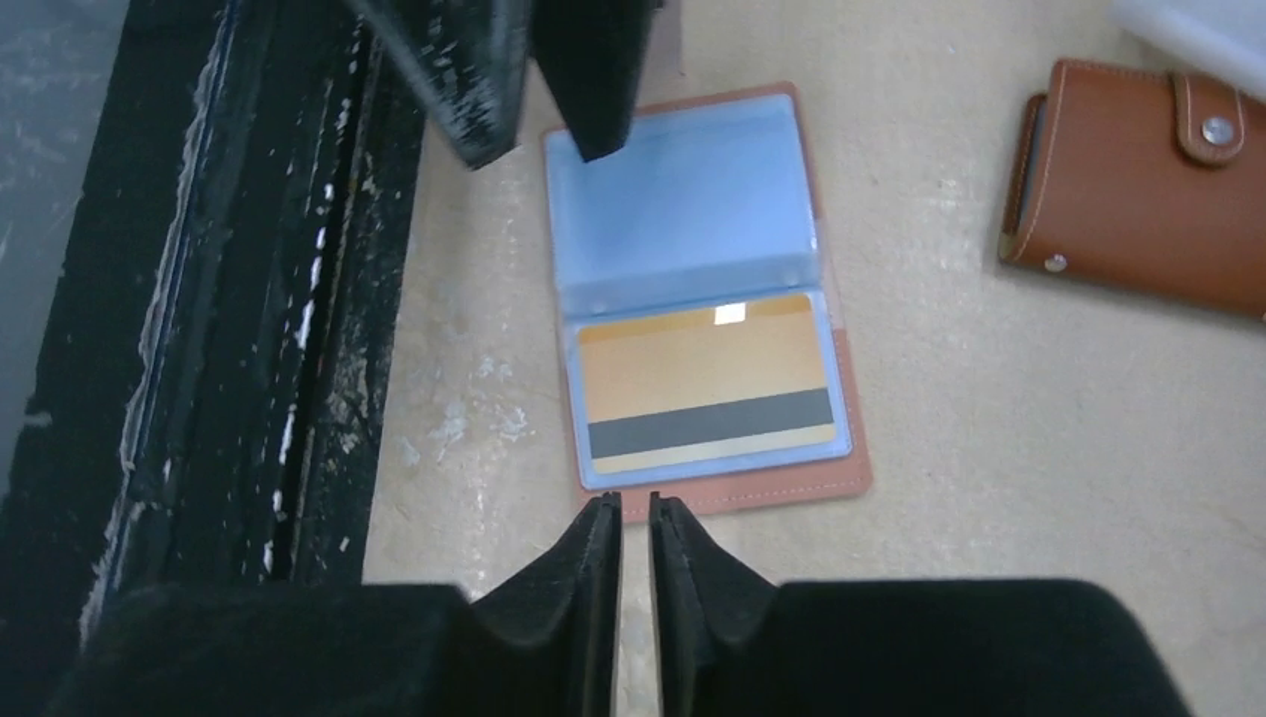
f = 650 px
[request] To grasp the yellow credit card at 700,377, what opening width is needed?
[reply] ~5.4 cm.
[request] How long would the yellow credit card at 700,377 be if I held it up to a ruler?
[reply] ~8.6 cm.
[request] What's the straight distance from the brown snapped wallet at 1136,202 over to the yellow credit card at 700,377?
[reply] ~16.1 cm.
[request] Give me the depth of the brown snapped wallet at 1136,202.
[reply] ~21.9 cm.
